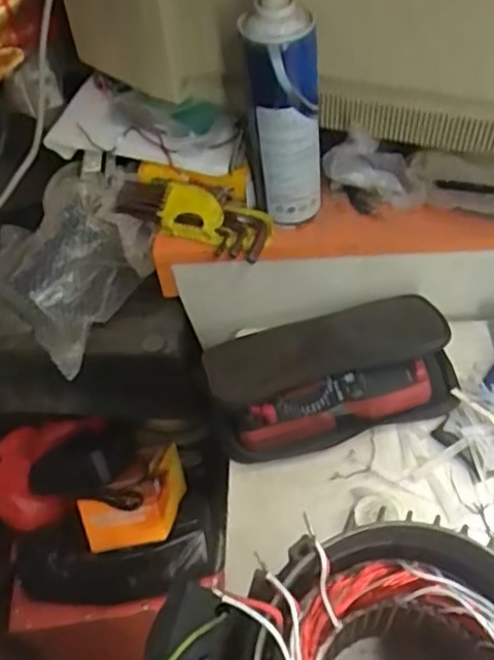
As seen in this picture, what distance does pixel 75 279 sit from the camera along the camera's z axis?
0.674 metres

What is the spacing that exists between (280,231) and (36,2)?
0.320 meters

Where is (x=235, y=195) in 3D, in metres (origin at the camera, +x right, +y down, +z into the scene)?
(-0.012, -0.137, 0.651)

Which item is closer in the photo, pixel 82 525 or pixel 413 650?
pixel 413 650

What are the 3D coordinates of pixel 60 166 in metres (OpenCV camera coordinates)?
(-0.206, -0.181, 0.718)

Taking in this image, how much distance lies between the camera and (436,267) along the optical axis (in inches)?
25.04

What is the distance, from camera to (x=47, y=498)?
2.942ft

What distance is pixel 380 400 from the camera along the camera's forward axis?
592 mm

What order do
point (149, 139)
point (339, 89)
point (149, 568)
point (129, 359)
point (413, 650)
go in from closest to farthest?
point (413, 650)
point (339, 89)
point (149, 139)
point (129, 359)
point (149, 568)

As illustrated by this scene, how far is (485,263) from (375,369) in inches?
6.38

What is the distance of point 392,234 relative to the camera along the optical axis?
0.631 meters

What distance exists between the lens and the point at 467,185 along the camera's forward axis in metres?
0.584

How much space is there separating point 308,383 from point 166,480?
0.354m

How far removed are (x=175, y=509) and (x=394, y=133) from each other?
57.8 cm

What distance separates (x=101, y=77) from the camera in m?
0.690

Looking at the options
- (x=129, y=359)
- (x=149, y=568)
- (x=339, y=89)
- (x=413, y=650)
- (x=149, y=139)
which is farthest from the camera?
(x=149, y=568)

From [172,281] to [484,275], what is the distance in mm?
322

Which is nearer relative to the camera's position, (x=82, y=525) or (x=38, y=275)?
(x=38, y=275)

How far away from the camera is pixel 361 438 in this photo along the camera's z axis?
0.616 meters

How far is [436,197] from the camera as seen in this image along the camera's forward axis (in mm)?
610

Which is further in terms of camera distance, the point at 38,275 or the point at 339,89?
the point at 38,275

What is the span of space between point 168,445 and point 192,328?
24.9 cm

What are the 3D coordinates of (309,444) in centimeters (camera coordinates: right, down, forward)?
(5.8, 10.7, 60.2)
